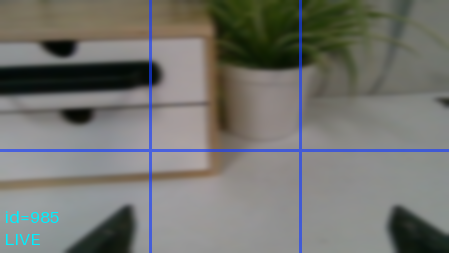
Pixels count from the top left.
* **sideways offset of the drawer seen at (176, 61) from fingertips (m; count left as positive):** 0.071
